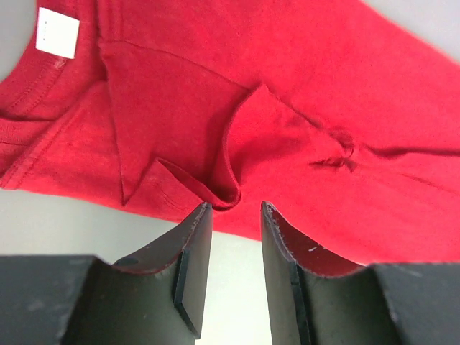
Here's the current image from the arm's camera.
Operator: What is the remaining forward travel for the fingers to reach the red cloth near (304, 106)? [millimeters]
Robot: About 116 mm, forward only.
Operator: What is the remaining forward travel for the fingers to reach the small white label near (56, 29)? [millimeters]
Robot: About 107 mm, forward only.
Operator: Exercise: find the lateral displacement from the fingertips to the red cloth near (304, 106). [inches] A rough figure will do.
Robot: My estimate is 2 in to the right.
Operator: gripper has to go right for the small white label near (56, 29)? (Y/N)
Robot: N.
